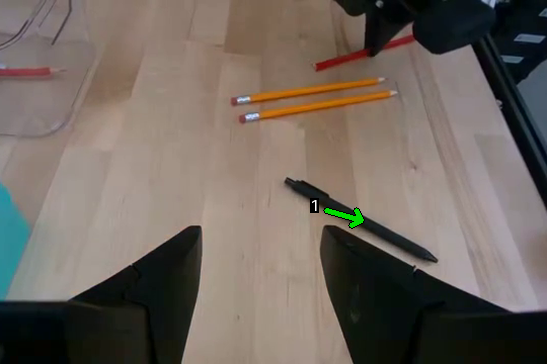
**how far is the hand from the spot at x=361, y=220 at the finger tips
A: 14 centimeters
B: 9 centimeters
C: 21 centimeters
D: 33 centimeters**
C

